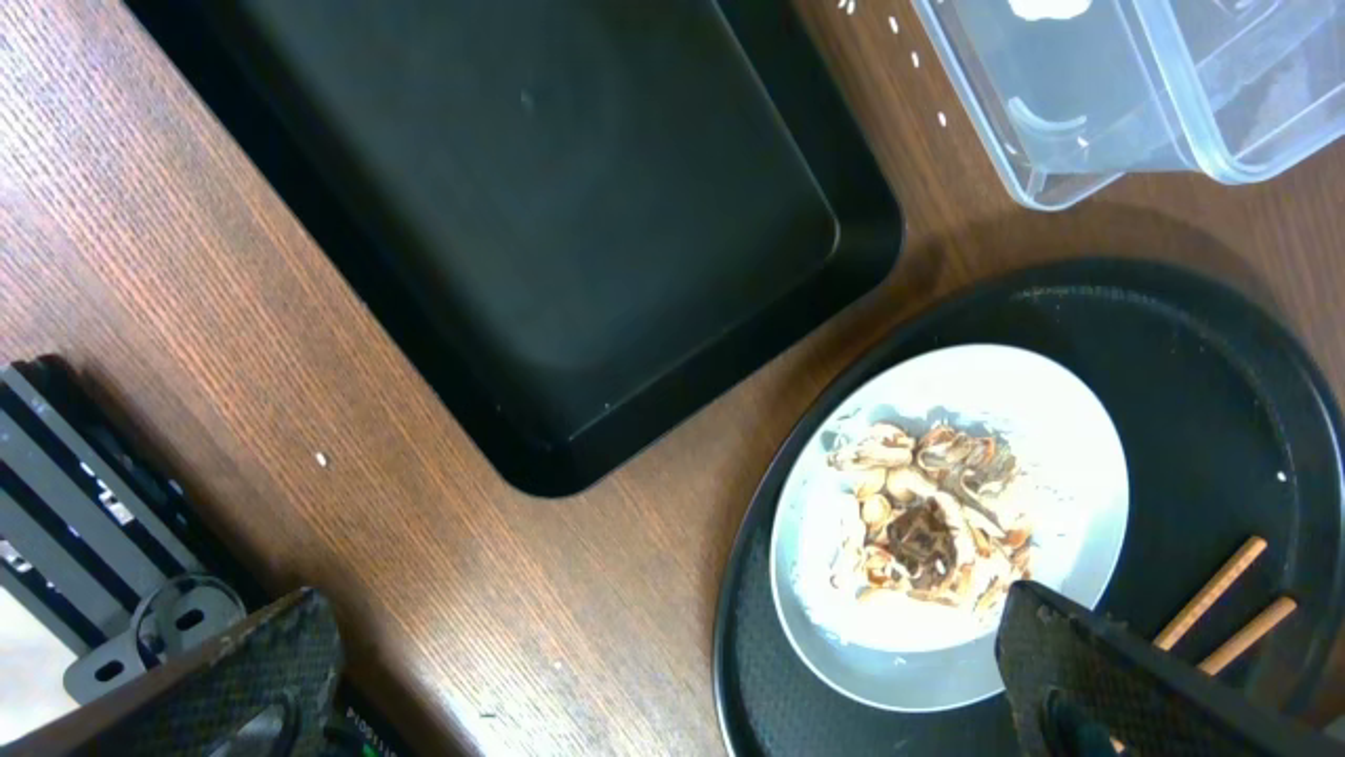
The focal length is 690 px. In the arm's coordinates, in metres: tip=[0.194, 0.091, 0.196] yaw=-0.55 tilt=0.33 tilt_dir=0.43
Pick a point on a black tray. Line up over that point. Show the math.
Black tray: at (1207, 381)
Where the gripper would land: (583, 369)
Error right in the image: about 0.327 m
Error up in the image: about -0.013 m
Image right, in the arm's axes = (cos(yaw), sin(yaw)) = (cos(-0.55), sin(-0.55)) = (0.853, -0.523)
Image up, in the arm's axes = (-sin(yaw), cos(yaw)) = (0.523, 0.853)
Move = error right * image right + error up * image up = 0.327 * (0.853, -0.523) + (-0.013) * (0.523, 0.853) = (0.272, -0.182) m
Target = tip + move = (0.194, 0.091) + (0.272, -0.182) = (0.466, -0.091) m
Length of the move = sqrt(0.272^2 + (-0.182)^2) = 0.327 m
Lined up already (within 0.02 m)? 0.327 >= 0.02, so no
